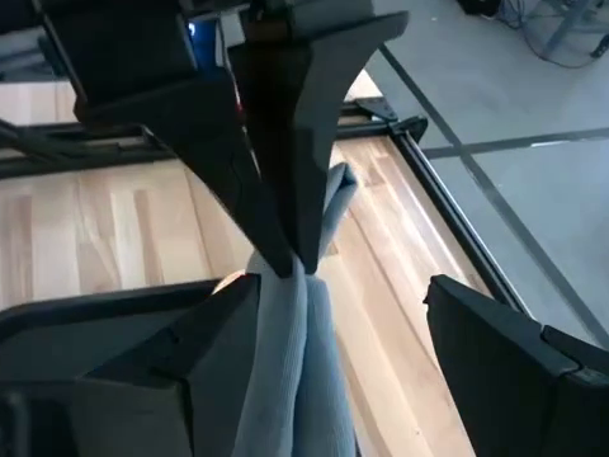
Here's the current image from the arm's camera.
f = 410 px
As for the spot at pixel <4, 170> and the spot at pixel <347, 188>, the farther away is the spot at pixel <4, 170>.
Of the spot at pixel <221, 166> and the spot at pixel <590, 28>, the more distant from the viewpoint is the spot at pixel <590, 28>.
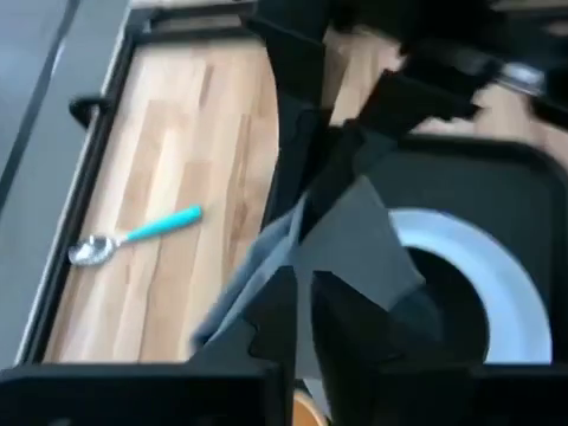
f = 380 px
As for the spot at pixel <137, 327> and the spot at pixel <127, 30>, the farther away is the spot at pixel <127, 30>.
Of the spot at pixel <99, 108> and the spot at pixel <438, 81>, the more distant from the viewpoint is the spot at pixel <99, 108>.
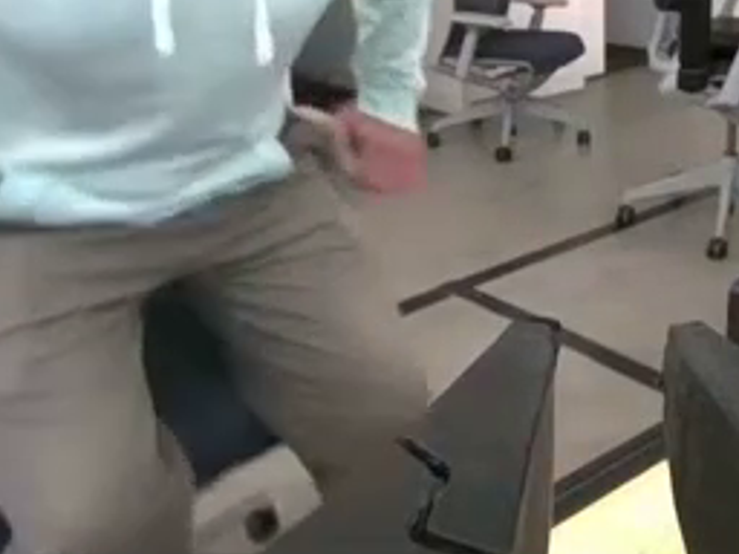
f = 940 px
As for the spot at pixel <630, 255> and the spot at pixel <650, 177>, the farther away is the spot at pixel <650, 177>.
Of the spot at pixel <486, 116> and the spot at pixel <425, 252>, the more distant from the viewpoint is the spot at pixel <486, 116>.
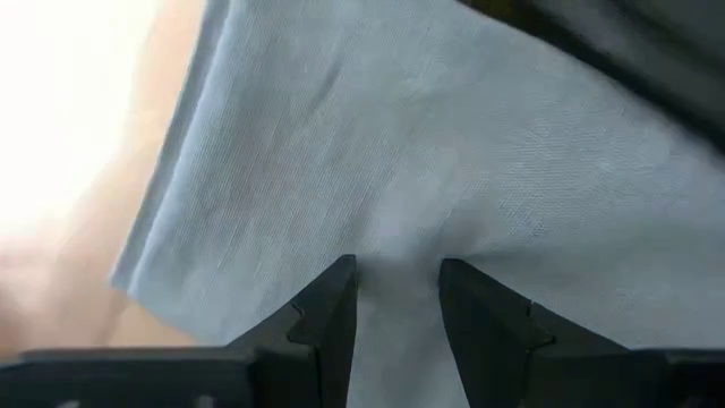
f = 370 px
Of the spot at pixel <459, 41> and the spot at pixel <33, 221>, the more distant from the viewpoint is the spot at pixel <33, 221>.
